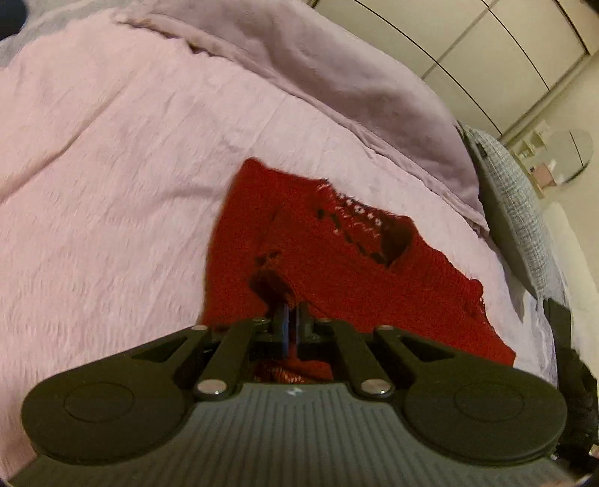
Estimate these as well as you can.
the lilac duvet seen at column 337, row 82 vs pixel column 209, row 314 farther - the lilac duvet seen at column 337, row 82
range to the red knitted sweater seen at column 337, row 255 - 9 in
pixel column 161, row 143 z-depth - 8 in
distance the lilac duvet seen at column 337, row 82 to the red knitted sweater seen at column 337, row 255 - 11 in
